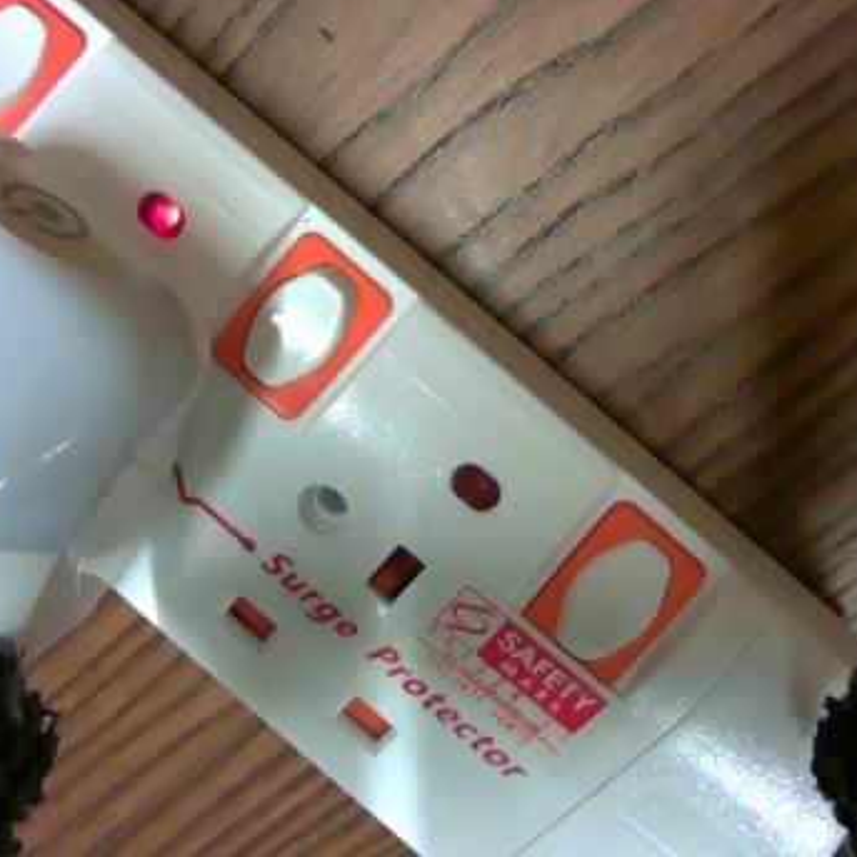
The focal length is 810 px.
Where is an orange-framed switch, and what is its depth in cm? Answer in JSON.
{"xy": [316, 308], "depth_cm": 10.7}
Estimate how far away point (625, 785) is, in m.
0.110
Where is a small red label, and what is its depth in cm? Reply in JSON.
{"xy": [520, 658], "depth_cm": 10.8}
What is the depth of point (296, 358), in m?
0.108
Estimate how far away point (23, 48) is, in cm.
10.8
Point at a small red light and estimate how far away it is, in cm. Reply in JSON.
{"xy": [161, 211], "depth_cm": 10.7}
